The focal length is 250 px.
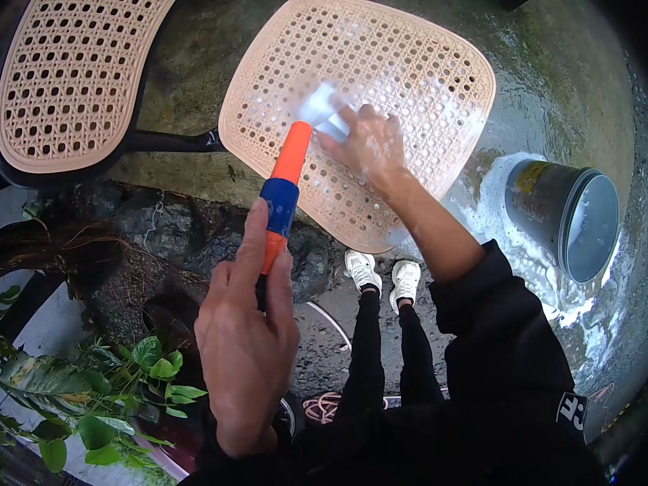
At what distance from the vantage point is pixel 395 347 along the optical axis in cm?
113.1

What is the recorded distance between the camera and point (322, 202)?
14.23 inches

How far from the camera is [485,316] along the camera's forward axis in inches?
7.15

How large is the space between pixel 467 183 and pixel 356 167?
0.632 m

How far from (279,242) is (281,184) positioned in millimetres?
46

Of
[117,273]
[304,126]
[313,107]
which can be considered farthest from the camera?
[117,273]

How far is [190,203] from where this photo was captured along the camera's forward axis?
2.981 feet

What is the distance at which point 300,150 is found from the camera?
0.675 feet

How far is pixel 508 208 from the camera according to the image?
69.7 centimetres

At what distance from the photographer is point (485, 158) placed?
0.677 meters

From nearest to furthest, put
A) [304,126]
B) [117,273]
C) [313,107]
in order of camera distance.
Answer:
[304,126]
[313,107]
[117,273]

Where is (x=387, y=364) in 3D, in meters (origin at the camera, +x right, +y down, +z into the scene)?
(0.351, 0.638, 1.180)

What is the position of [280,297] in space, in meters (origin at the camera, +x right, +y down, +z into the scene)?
(-0.028, 0.035, 0.155)

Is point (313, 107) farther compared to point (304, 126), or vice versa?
point (313, 107)

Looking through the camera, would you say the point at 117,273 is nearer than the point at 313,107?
No

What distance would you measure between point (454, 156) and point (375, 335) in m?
0.598

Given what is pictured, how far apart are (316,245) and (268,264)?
63.7 centimetres

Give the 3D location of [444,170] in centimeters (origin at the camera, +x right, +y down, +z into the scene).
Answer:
(17.8, -10.7, 32.3)

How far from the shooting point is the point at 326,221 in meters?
0.366

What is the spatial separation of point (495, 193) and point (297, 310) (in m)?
0.966

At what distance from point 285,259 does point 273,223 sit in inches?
1.07

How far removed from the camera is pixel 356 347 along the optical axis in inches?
28.07
